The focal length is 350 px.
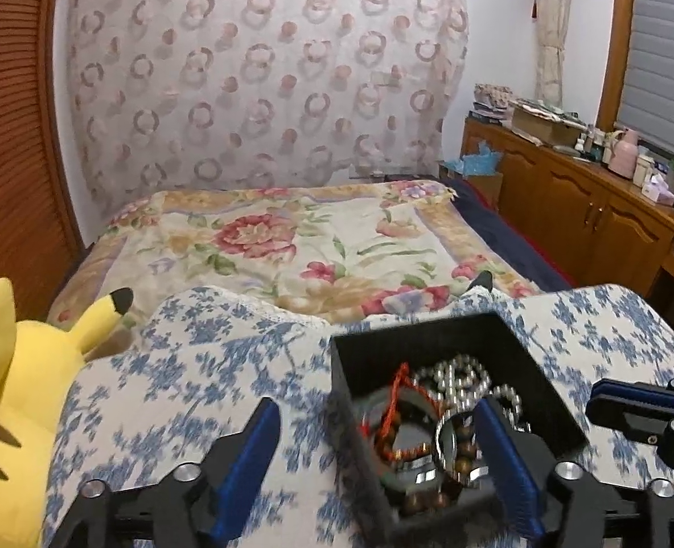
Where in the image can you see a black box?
[412,331]

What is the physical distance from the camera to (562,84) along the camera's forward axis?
158.1 cm

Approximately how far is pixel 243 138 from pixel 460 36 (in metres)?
1.421

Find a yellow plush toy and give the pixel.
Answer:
(8,409)

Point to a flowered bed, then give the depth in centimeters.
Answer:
[288,244], 101.6 centimeters

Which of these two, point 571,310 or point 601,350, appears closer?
point 601,350

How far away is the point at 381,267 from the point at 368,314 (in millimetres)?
232

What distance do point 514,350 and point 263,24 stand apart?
197.8 centimetres

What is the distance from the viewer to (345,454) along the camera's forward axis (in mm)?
211

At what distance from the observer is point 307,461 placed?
0.207 m

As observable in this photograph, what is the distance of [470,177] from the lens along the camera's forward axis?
174.0 cm

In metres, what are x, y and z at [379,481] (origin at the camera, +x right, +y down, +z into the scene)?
(0.018, 0.096, 0.142)

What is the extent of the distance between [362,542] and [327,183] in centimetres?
208.4

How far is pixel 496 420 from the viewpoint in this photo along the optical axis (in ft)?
0.297

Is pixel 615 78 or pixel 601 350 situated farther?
pixel 615 78

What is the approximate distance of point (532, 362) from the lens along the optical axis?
0.666ft

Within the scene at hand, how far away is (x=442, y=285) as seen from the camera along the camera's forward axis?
79.7 cm

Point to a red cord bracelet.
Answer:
(392, 414)

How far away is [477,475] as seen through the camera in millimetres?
185

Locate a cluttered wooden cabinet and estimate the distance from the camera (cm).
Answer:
[606,221], 113.6 cm

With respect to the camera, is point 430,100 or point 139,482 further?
point 430,100

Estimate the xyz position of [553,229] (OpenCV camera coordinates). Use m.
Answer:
(1.031, -0.240, 1.453)
